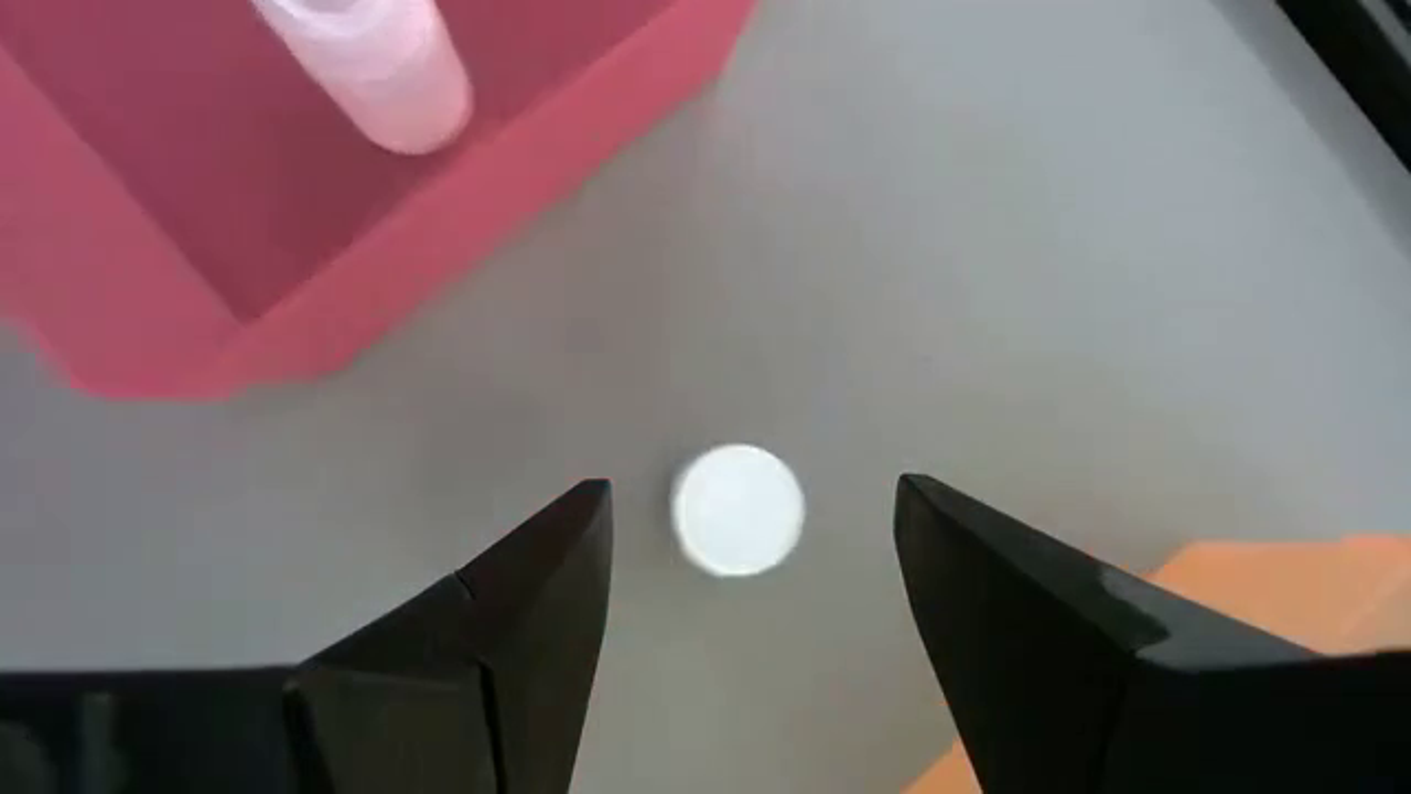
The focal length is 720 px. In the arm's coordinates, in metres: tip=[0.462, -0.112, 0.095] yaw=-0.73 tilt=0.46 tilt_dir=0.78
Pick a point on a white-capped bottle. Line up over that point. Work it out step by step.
White-capped bottle: pixel (739, 512)
Where the gripper would land: (729, 489)
Offset right in the image: about 0.003 m
Offset up in the image: about -0.007 m
Image right, in the arm's axes = (cos(yaw), sin(yaw)) = (cos(-0.73), sin(-0.73)) = (0.745, -0.667)
Image up, in the arm's axes = (-sin(yaw), cos(yaw)) = (0.667, 0.745)
Move = offset right * image right + offset up * image up = 0.003 * (0.745, -0.667) + (-0.007) * (0.667, 0.745) = (-0.002, -0.007) m
Target = tip + move = (0.462, -0.112) + (-0.002, -0.007) = (0.460, -0.119) m
Length of the move = sqrt((-0.002)^2 + (-0.007)^2) = 0.007 m
Lined up before the move (within 0.02 m)? 0.007 < 0.02, so yes
